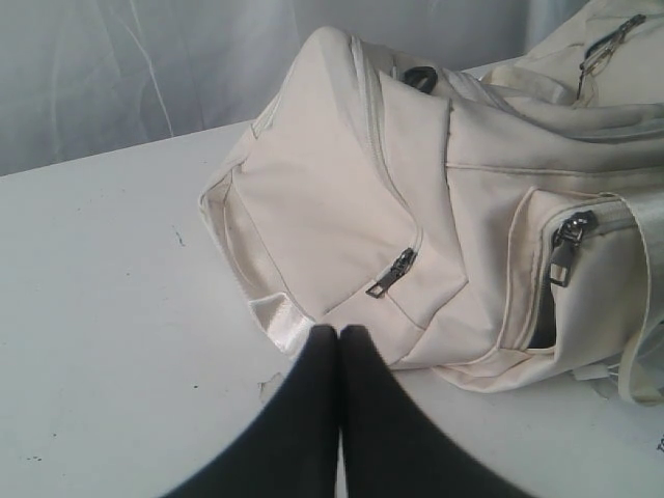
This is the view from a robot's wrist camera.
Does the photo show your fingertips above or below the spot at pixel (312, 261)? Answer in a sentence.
In the photo, the fingertips are below the spot at pixel (312, 261).
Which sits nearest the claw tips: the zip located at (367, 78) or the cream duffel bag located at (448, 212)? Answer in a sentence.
Of the zip located at (367, 78) and the cream duffel bag, the one closer to the gripper's fingertips is the cream duffel bag.
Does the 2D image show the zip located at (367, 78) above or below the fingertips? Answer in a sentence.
The zip located at (367, 78) appears above the fingertips in the 2D image.
